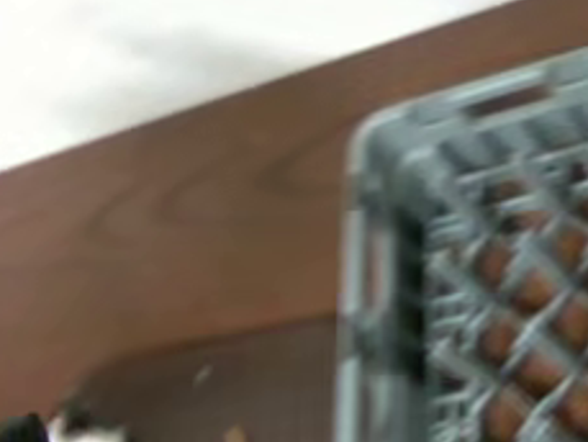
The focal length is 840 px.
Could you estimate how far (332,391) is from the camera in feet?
1.94

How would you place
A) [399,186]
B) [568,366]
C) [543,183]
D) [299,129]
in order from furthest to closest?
[299,129]
[399,186]
[543,183]
[568,366]

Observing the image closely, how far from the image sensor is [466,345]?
0.53m

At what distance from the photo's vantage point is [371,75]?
70.8 centimetres

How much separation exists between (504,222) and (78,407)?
1.264ft

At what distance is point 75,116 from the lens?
2.845ft

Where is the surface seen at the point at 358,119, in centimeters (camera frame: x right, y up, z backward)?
(5.5, 8.4, -69.6)

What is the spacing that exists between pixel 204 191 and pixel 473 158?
0.28 m

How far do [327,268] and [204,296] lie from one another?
0.385 feet

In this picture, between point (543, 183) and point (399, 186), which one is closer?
point (543, 183)

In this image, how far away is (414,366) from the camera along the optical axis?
526mm

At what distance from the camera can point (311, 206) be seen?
68.4 centimetres

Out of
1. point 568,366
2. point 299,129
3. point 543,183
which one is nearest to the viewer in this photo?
point 568,366

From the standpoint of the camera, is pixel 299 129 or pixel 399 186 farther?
pixel 299 129

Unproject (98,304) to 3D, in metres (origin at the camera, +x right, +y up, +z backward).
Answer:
(-0.161, -0.071, -0.782)

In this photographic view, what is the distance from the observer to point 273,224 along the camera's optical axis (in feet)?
2.30

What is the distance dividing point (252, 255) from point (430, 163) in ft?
0.63

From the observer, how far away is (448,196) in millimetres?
570

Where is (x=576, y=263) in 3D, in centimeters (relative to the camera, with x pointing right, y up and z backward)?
(18.0, -2.8, -51.4)

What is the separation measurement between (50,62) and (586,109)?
493mm

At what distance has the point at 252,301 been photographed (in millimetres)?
677

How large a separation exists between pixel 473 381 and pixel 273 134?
0.32m
